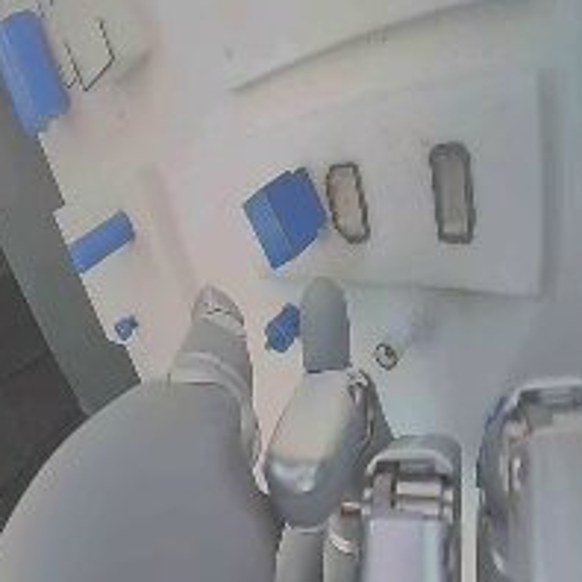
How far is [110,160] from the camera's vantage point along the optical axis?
231 millimetres

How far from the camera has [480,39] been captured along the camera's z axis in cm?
9.7

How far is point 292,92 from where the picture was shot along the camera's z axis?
140mm

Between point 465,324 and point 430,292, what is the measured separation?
1.5 centimetres

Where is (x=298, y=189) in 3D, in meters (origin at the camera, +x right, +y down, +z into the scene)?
(0.003, -0.028, 0.138)

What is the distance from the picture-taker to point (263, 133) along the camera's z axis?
15.2 cm

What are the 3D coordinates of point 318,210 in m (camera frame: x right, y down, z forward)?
(0.010, -0.023, 0.143)

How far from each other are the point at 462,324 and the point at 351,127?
66 mm

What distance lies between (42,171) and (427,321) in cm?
34.3

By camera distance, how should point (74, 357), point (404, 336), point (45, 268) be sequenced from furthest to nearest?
point (74, 357), point (45, 268), point (404, 336)

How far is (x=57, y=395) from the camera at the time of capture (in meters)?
1.122

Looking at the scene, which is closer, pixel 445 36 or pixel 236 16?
pixel 445 36

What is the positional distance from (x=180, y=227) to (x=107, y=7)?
9.8 cm

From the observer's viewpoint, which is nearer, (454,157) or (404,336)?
(454,157)

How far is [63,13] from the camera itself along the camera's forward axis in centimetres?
17.5

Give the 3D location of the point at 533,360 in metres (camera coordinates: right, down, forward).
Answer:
(0.082, 0.015, 0.122)

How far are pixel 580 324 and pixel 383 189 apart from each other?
0.070 m

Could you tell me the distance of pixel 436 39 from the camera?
10.5 cm

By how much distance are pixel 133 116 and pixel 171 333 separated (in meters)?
0.111

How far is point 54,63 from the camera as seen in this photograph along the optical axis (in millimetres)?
217

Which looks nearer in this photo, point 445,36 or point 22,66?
point 445,36

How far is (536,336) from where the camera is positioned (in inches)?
4.69

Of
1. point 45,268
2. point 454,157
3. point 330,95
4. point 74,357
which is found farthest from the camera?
point 74,357
